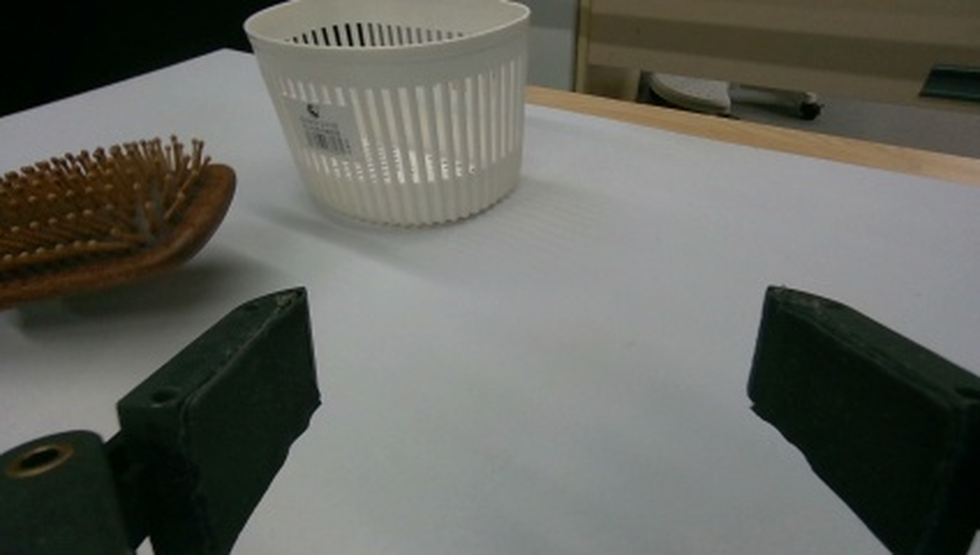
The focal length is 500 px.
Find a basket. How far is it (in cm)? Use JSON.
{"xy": [396, 75], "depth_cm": 22.7}
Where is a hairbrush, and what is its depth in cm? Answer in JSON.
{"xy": [114, 211], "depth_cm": 21.5}
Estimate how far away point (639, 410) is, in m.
0.187
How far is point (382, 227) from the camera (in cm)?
29.0
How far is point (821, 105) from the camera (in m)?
1.739
